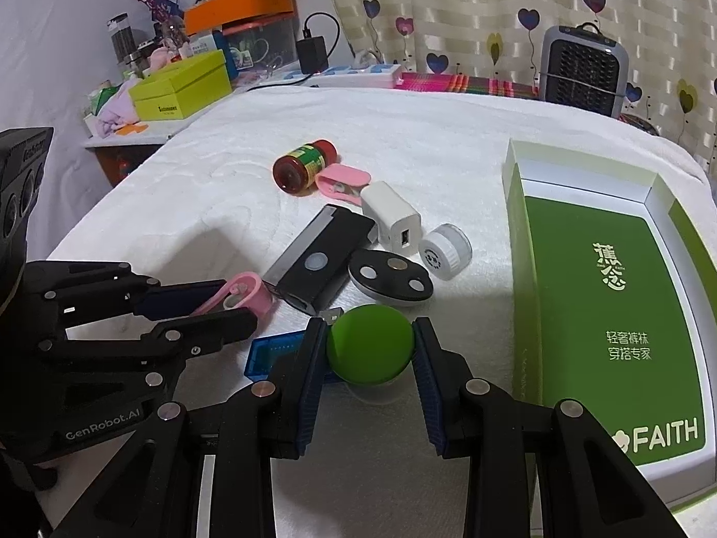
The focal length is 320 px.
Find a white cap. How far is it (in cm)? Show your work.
Position in the image: (446, 251)
Edges: (431, 230), (460, 272)
Size in the image = sqrt((460 - 431)^2 + (272 - 230)^2) = 51 px
Actual size: about 2.8 cm
Depth = focal length * actual size / size in the image = 320 * 2.8 / 51 = 17.6 cm
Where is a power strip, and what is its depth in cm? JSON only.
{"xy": [357, 74], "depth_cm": 45.5}
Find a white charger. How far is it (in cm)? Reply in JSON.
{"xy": [393, 221], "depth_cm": 17.0}
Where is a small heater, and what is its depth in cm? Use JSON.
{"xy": [582, 72], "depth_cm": 27.5}
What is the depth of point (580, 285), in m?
0.155
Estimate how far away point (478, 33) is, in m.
0.521
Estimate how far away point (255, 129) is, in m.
0.351
